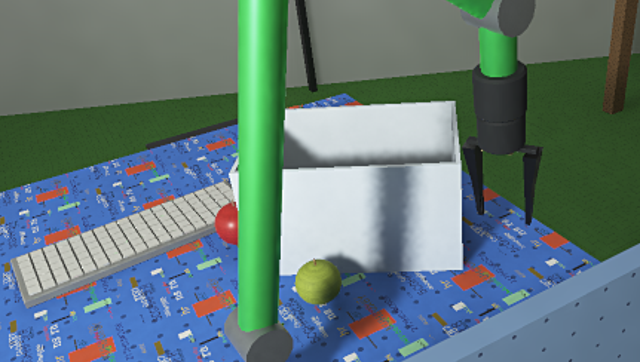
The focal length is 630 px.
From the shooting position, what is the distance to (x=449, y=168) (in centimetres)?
78.3

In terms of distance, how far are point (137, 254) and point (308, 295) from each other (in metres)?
0.31

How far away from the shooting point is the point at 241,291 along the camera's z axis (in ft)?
2.04

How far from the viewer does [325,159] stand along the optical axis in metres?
1.03

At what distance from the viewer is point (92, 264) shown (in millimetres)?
969

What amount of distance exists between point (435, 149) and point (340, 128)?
154mm

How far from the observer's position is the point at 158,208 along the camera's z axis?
1089 millimetres

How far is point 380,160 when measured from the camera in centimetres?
101.2

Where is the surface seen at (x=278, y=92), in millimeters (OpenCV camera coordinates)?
(-34, -74, 539)

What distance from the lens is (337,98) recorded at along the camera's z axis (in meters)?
1.45

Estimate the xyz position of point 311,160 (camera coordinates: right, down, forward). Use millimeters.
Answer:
(-13, -32, 1031)

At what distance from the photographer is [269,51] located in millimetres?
520

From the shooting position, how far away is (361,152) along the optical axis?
100.9cm

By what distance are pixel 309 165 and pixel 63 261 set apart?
0.40 m

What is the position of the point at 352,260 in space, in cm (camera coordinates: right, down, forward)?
(4.7, 11.2, 87.9)
